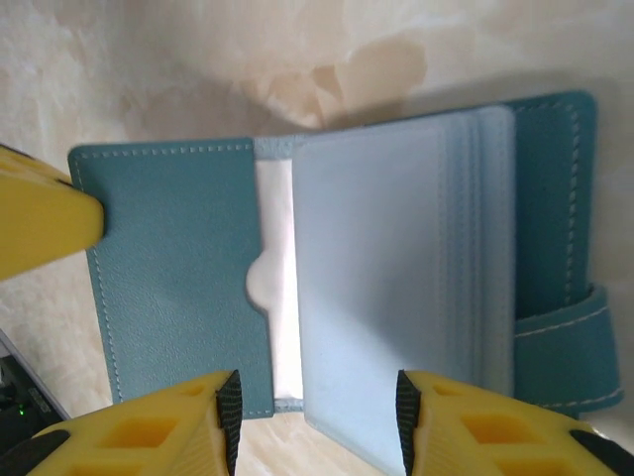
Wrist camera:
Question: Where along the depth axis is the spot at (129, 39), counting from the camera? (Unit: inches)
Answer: ~7.8 in

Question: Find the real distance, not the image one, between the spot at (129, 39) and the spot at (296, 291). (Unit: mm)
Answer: ~162 mm

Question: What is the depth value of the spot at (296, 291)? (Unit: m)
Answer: ~0.135 m

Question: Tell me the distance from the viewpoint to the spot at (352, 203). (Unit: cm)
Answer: ~10.9 cm

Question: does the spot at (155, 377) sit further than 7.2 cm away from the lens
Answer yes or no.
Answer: Yes

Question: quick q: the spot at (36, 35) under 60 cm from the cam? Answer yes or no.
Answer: Yes

